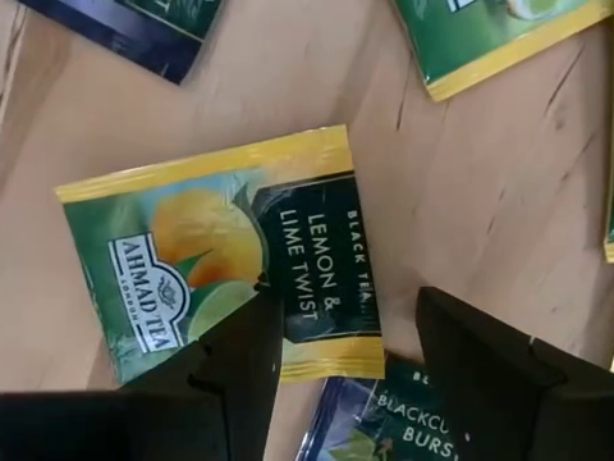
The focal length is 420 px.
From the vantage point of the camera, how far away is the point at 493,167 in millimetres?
105

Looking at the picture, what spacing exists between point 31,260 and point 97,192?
0.110ft

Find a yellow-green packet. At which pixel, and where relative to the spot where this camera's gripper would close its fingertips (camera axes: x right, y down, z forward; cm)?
[228,270], offset (-3.4, -0.8, 0.3)

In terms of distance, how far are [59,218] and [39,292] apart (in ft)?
0.080

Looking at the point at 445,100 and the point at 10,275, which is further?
the point at 10,275

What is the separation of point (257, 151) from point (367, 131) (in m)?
0.029

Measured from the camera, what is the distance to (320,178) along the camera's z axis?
0.106 metres

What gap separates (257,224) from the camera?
4.29 inches

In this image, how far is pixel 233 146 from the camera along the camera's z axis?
0.112 metres

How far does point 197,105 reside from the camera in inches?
4.37

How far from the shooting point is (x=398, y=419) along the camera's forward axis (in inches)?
4.61

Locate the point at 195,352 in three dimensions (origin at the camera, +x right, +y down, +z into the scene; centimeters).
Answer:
(-1.9, 2.0, 7.0)

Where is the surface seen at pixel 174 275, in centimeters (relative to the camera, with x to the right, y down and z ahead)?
(-3.6, 1.2, 11.3)

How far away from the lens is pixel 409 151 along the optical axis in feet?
0.351

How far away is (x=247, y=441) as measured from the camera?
0.071 metres

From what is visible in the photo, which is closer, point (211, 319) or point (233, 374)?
point (233, 374)

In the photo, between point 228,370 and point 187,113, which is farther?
point 187,113

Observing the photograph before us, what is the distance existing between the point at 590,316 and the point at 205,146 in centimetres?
11.2
